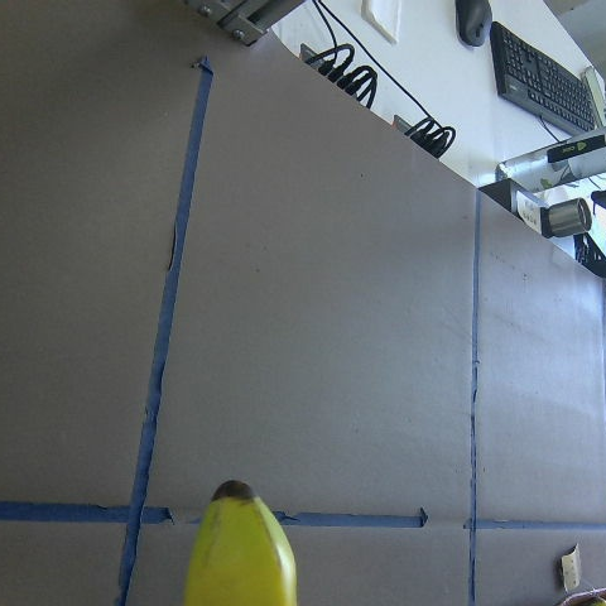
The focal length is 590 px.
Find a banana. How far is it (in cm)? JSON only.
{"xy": [241, 558], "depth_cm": 20.5}
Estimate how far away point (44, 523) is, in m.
0.327
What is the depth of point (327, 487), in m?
0.483
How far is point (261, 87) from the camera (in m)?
0.497
